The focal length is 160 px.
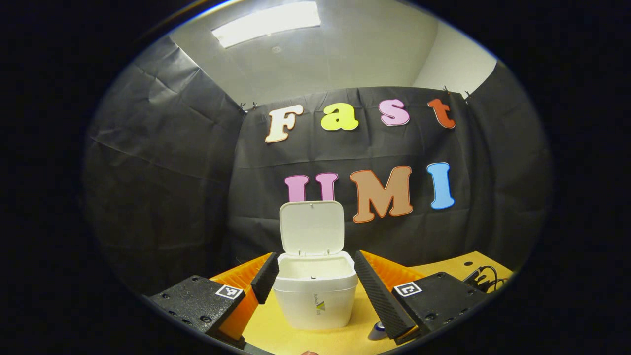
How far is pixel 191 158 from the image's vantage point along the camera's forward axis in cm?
56.7

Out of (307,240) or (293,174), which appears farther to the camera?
(293,174)

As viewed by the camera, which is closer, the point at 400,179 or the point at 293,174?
the point at 400,179

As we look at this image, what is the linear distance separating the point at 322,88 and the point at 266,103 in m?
1.120

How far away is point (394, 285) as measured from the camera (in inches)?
2.81

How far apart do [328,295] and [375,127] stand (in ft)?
2.949

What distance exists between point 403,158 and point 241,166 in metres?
0.984

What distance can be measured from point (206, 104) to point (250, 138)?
0.446 m

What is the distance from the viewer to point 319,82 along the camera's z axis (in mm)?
1675

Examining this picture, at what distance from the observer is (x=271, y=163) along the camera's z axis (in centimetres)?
93.9

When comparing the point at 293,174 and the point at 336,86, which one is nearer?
the point at 293,174

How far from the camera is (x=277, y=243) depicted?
83.4 centimetres

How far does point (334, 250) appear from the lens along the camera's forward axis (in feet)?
1.437

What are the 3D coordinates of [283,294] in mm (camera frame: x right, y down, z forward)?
(-71, 294, 253)

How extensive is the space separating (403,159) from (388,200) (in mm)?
259

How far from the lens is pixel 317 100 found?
95.5cm

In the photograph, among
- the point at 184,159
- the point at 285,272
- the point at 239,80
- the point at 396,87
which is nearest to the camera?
the point at 285,272

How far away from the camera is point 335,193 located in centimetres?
81.3

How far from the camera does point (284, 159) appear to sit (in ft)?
3.034

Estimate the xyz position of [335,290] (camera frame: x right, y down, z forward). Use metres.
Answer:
(0.044, 0.270, 0.250)

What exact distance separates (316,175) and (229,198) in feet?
1.943

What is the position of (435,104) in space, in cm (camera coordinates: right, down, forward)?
(78.1, -55.1, 66.9)

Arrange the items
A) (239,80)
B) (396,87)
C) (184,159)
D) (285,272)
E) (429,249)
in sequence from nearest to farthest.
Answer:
(285,272)
(184,159)
(429,249)
(396,87)
(239,80)
